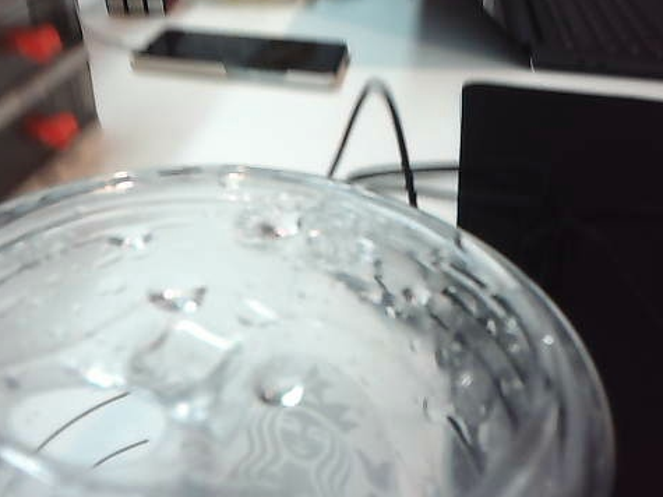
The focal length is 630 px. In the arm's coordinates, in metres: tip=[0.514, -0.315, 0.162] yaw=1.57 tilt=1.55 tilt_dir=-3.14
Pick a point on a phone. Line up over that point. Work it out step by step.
Phone: at (201, 52)
Where the gripper would land: below the picture
Error right in the picture ~ -0.074 m
Error up in the picture ~ 0.420 m
Picture right, in the arm's axes = (cos(yaw), sin(yaw)) = (cos(1.57), sin(1.57)) = (0.001, 1.000)
Picture up, in the arm's axes = (-sin(yaw), cos(yaw)) = (-1.000, 0.001)
Move = error right * picture right + error up * picture up = -0.074 * (0.001, 1.000) + 0.420 * (-1.000, 0.001) = (-0.420, -0.074) m
Target = tip + move = (0.514, -0.315) + (-0.420, -0.074) = (0.094, -0.389) m
Length of the move = sqrt((-0.420)**2 + (-0.074)**2) = 0.426 m
Already lined up (within 0.02 m)? 0.426 >= 0.02, so no
